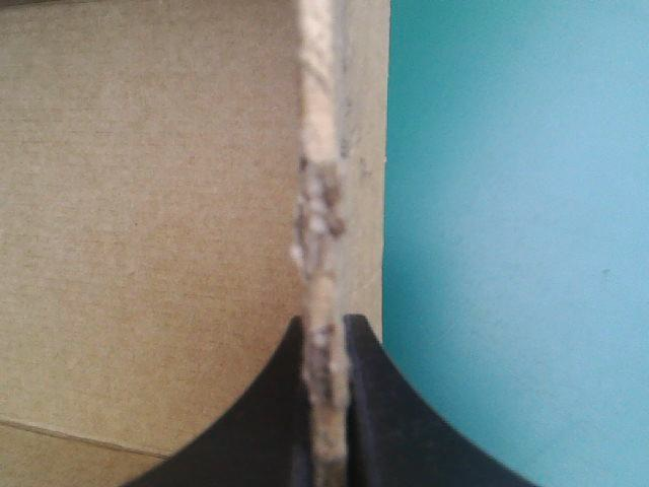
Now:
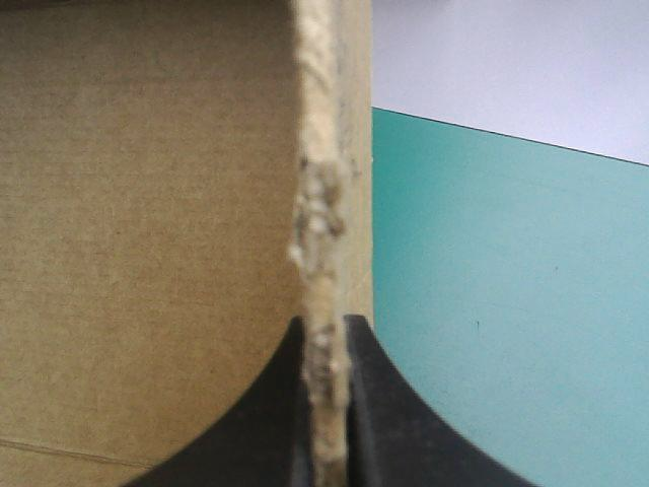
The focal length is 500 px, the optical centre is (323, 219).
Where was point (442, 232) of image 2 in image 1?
[577, 119]
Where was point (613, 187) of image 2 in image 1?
out of view
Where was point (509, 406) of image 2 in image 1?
[646, 399]
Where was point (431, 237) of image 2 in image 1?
[557, 127]
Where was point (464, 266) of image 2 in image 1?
[607, 177]
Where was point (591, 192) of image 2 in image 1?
out of view
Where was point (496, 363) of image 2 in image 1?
[636, 334]
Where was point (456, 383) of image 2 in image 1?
[569, 355]
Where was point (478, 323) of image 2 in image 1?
[615, 269]
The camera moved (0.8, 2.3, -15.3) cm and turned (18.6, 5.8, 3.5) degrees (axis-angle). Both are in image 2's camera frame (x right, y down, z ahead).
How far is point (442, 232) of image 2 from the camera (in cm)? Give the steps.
In image 1: (577, 119)
Lens distortion: small
Corrected for the turn = (577, 119) rotated by (-18.6, -5.8, -3.5) degrees = (511, 271)
Disparity in x = 511 - 442 = 69 px
Pixels from centre = 511 - 323 = 188 px
Depth = (focal length * move right - pixels from centre * move ahead) / disparity = (500 * 0.8 - 188 * (-15.3)) / 69 = (400 - (-2876.4)) / 69 = 3276.4 / 69 = 47.5 cm
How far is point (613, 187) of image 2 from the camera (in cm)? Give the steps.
In image 1: out of view, so can't triangulate
Estimated depth: about 47.5 cm
